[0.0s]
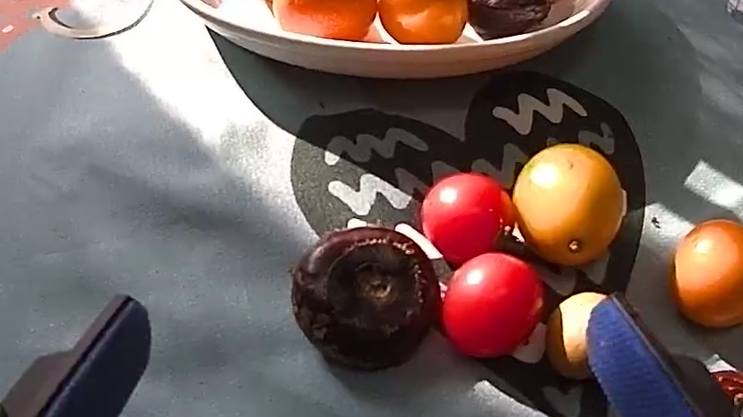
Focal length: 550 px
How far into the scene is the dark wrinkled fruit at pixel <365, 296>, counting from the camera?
Approximately 152 mm
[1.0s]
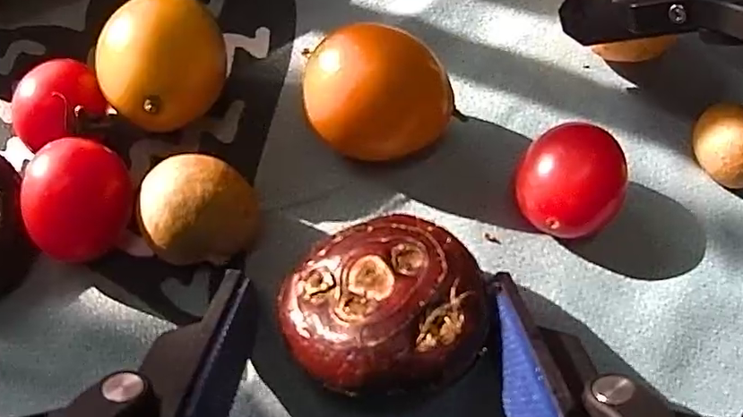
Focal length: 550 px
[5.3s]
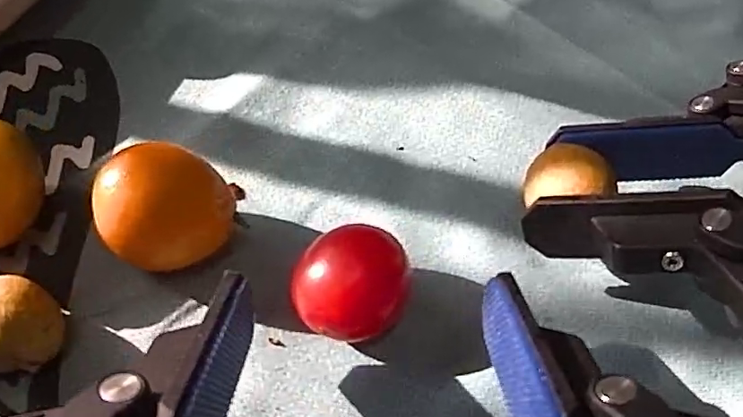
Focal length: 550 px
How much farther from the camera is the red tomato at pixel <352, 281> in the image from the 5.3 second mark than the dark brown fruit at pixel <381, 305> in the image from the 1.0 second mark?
22 mm
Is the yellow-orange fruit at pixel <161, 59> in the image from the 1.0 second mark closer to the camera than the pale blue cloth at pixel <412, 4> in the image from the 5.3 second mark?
Yes
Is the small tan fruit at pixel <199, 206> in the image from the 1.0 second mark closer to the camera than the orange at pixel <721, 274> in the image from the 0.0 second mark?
Yes
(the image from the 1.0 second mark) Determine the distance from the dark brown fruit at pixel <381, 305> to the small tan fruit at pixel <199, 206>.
Approximately 46 mm
